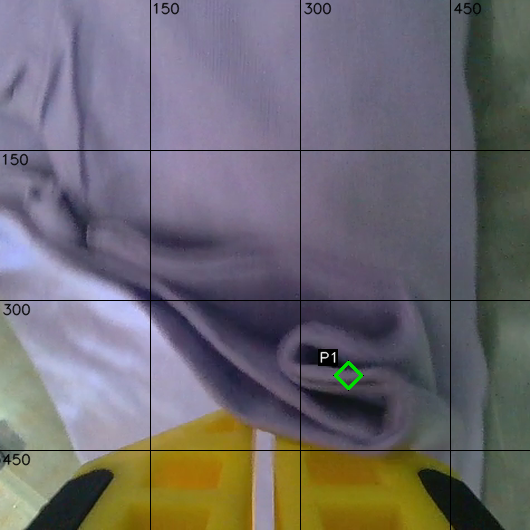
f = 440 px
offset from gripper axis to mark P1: 1.5 cm right, 1.8 cm up
